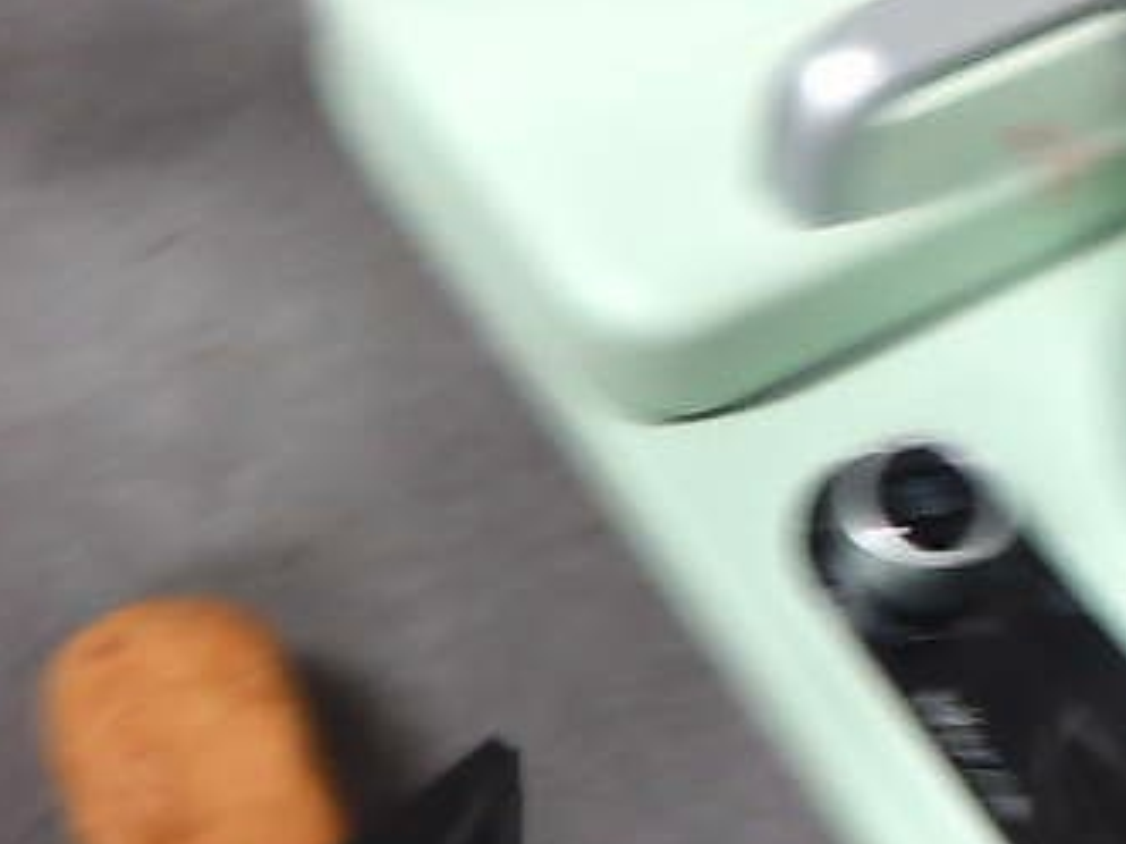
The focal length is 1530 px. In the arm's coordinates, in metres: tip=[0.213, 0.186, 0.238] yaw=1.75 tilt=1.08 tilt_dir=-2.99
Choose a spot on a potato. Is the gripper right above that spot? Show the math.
Potato: at (185, 770)
Spot straight below the gripper: below the image
Offset right in the image ~ -0.101 m
Offset up in the image ~ 0.081 m
Image right, in the arm's axes = (cos(yaw), sin(yaw)) = (cos(1.75), sin(1.75)) = (-0.178, 0.984)
Image up, in the arm's axes = (-sin(yaw), cos(yaw)) = (-0.984, -0.178)
Move = offset right * image right + offset up * image up = -0.101 * (-0.178, 0.984) + 0.081 * (-0.984, -0.178) = (-0.062, -0.114) m
Target = tip + move = (0.213, 0.186) + (-0.062, -0.114) = (0.151, 0.072) m
Distance to move = sqrt((-0.062)**2 + (-0.114)**2) = 0.130 m
Lined up (within 0.02 m)? 0.130 >= 0.02, so no
